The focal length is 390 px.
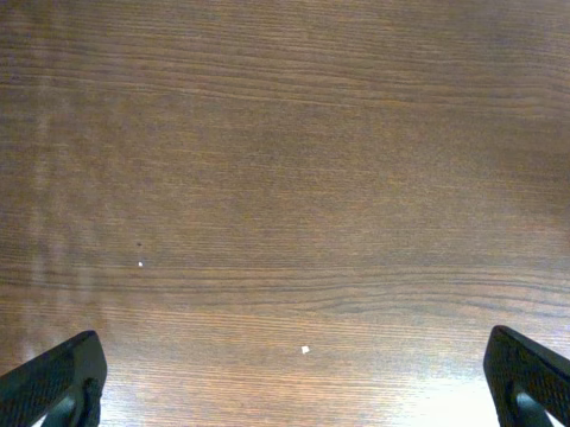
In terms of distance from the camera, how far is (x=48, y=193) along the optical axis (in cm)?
32.2

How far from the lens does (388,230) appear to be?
1.040 feet

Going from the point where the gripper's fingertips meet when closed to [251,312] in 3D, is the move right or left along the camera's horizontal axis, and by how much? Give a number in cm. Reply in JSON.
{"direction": "left", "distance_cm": 3.0}

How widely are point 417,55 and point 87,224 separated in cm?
30.6

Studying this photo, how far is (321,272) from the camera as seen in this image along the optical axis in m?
0.319

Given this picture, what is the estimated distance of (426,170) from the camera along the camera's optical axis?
0.316m

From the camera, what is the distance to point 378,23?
31.4 centimetres

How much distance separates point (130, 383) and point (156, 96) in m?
0.239

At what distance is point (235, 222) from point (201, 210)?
0.030m

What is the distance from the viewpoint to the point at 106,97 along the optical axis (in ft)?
1.049

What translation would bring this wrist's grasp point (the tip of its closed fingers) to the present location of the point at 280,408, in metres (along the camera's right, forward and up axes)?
(-0.006, 0.227, -0.130)

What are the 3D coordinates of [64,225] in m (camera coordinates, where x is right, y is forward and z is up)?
(-0.181, 0.322, -0.010)

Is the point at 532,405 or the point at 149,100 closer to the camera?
the point at 532,405

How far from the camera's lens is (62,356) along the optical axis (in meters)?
0.080

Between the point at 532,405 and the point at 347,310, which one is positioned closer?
the point at 532,405

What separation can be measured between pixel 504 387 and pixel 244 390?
0.273m

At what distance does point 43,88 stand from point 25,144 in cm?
4.8

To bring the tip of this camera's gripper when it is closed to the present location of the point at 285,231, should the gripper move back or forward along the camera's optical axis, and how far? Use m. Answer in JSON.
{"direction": "forward", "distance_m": 0.224}

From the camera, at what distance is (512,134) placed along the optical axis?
1.028ft

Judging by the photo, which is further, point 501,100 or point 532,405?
point 501,100

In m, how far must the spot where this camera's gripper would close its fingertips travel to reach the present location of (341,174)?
0.236

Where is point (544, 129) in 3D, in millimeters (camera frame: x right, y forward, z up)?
(217, 313, 70)

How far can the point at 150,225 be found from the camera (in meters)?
0.321

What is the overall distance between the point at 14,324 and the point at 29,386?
315 millimetres

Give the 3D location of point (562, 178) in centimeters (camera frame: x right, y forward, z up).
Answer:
(23.3, 31.3, 3.0)
